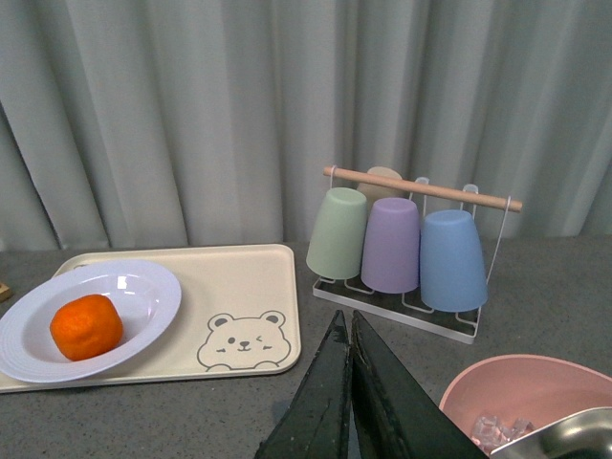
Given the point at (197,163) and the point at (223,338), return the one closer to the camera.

Pretty sure it's the point at (223,338).

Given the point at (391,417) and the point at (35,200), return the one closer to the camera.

Pretty sure it's the point at (391,417).

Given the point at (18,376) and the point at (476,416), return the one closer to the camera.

Pretty sure it's the point at (476,416).

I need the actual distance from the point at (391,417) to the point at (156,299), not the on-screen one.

52.2 cm

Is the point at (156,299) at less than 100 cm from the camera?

yes

